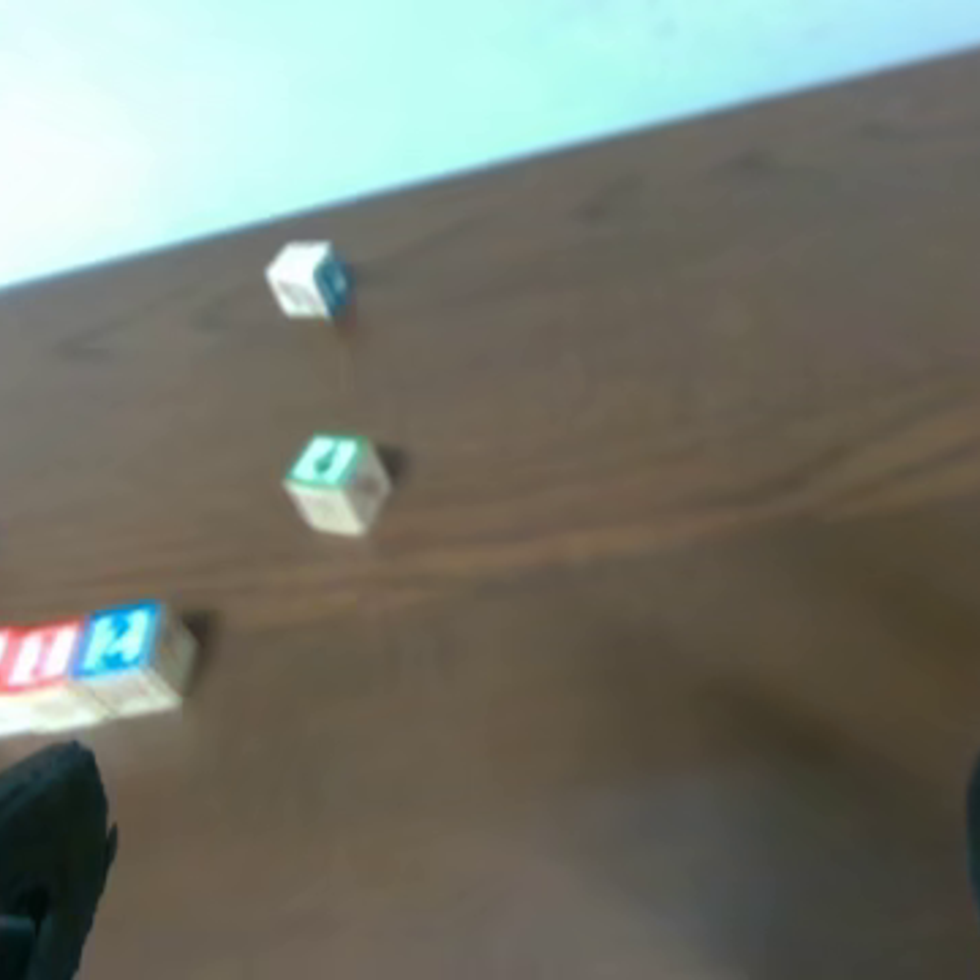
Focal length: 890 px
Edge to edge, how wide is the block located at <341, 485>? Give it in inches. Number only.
1.6
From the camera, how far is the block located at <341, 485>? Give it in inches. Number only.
14.4
